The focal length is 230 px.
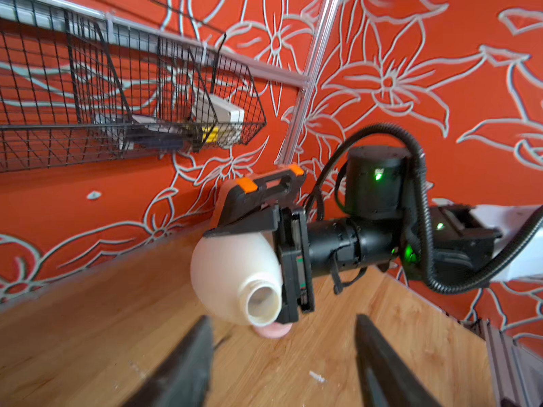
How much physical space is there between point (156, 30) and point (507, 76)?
692mm

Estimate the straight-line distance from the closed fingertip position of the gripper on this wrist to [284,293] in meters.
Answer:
0.12

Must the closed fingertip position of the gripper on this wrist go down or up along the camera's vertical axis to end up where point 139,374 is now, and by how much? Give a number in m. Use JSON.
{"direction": "down", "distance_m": 0.180}

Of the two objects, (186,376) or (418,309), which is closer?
(186,376)

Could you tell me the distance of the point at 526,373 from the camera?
49.8 cm

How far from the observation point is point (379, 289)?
1.973ft

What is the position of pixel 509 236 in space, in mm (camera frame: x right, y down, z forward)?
(217, 29, 196)

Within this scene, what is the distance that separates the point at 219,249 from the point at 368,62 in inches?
26.32

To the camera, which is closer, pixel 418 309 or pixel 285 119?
pixel 418 309

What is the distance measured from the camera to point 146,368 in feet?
1.15

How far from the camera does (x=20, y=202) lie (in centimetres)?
35.2

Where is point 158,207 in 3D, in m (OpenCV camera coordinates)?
(-0.256, 0.007, 0.537)

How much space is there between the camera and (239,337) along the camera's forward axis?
41.8 centimetres

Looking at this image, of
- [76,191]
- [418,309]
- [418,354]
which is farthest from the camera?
[418,309]

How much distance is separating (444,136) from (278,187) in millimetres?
442

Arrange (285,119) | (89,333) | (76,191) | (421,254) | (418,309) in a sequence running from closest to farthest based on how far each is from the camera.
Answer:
1. (421,254)
2. (89,333)
3. (76,191)
4. (418,309)
5. (285,119)

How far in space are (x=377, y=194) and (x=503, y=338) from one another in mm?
712

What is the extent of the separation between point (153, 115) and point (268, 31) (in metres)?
0.33

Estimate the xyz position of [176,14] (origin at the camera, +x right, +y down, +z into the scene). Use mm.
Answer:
(-155, -294, 378)

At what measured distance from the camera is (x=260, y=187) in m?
0.48

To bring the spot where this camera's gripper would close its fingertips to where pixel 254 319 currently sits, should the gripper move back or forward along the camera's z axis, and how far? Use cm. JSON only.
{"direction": "forward", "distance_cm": 5.2}

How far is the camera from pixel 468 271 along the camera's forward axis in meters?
0.20

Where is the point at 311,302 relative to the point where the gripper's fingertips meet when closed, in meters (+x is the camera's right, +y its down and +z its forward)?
(0.033, 0.040, 0.121)

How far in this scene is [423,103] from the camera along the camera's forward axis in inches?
22.24

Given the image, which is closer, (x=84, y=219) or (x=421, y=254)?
(x=421, y=254)

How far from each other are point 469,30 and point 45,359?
37.43 inches

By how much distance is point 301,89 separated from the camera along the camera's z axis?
2.411 feet
